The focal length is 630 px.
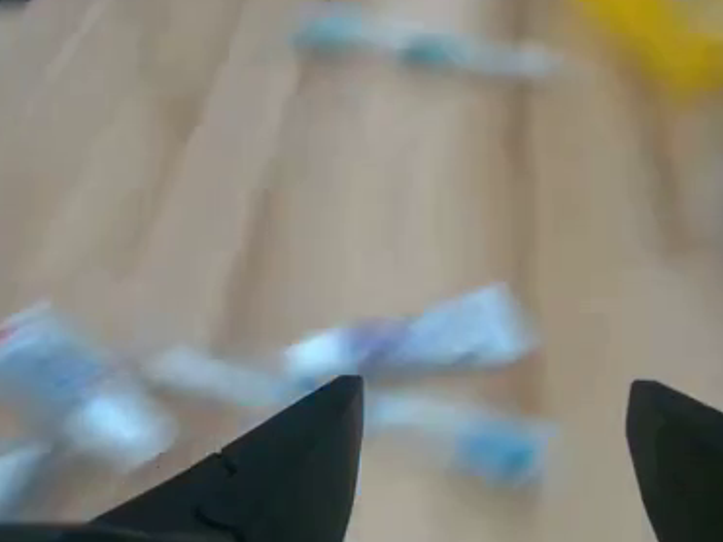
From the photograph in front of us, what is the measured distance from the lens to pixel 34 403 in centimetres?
26.1

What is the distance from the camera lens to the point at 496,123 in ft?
1.170

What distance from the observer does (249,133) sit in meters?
0.354

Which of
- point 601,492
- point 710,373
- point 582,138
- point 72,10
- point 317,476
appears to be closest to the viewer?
point 317,476

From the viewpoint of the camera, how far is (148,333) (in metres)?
0.283

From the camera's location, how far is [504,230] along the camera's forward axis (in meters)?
0.311

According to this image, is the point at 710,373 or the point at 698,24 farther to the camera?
the point at 698,24

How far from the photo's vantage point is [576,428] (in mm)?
249

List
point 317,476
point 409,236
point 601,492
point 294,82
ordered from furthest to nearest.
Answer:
point 294,82
point 409,236
point 601,492
point 317,476

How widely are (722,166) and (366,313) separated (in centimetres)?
22.1

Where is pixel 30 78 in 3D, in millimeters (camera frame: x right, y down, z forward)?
(-182, -107, 383)

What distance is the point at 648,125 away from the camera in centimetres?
35.4

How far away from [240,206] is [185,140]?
2.25 inches

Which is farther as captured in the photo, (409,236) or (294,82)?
(294,82)

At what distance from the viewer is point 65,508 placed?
0.788 feet

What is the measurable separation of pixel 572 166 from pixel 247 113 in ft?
0.595

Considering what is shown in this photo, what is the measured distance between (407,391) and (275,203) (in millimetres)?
122

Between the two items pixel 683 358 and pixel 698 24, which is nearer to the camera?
pixel 683 358

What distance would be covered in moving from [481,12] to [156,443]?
335 mm

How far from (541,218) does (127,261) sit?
0.652 feet

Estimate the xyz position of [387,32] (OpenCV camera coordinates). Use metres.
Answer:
(0.017, -0.149, 0.399)

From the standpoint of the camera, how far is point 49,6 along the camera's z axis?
42.4 centimetres

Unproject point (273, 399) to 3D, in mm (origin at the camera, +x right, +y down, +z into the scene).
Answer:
(-34, 51, 258)
